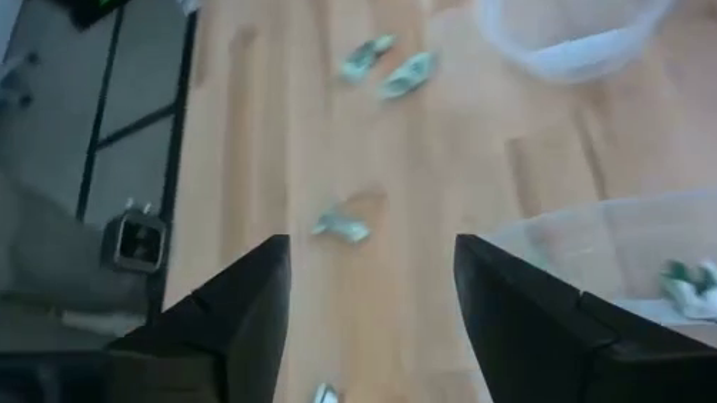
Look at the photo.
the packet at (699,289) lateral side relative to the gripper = right
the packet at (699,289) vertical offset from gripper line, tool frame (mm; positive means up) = -63
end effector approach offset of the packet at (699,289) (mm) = 84
